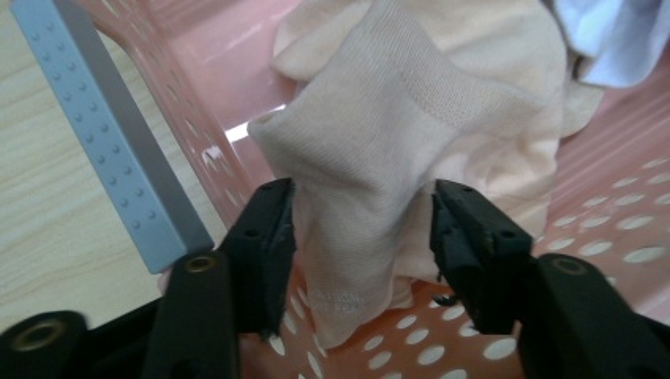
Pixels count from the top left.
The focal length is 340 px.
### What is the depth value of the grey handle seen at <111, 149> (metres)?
0.080

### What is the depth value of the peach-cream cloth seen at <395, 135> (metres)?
0.099

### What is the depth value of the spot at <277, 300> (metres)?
0.076

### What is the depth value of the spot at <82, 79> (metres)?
0.081

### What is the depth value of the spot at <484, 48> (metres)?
0.113

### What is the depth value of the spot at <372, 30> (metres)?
0.079

